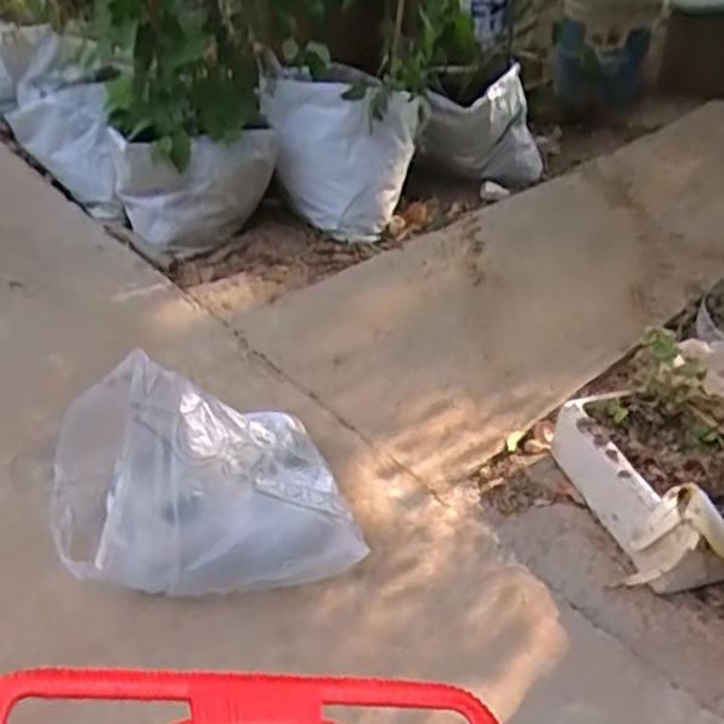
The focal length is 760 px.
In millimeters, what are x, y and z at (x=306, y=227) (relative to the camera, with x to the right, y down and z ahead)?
(-128, -310, 1752)

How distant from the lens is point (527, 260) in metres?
1.660

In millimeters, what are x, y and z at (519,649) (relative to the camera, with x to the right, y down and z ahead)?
(193, 352, 929)

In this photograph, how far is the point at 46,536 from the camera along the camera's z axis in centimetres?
97.5

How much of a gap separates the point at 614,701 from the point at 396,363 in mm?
666

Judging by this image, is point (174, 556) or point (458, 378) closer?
point (174, 556)

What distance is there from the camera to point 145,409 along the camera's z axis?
2.821 ft

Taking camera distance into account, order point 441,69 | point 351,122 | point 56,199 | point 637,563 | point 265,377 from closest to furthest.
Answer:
1. point 637,563
2. point 265,377
3. point 351,122
4. point 441,69
5. point 56,199

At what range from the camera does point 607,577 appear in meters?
1.036

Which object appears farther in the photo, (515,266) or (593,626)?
(515,266)

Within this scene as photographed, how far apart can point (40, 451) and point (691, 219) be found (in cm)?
158.5

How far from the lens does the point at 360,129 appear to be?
64.12 inches

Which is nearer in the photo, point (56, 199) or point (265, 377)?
point (265, 377)

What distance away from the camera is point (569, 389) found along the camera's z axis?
1344 mm

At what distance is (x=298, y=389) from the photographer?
51.06 inches

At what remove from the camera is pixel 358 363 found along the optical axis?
138.0cm

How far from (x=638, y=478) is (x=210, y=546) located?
589 millimetres

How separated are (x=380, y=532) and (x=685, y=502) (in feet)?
1.337

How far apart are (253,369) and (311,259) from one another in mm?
416

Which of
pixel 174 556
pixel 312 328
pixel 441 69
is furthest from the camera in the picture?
pixel 441 69

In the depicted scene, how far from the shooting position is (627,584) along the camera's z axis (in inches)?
40.38

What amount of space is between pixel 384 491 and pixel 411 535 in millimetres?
95

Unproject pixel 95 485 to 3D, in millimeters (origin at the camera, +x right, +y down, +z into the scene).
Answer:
(-370, 171, 1050)
